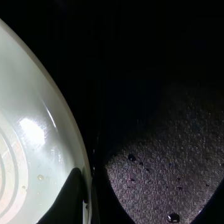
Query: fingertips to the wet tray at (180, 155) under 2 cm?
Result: no
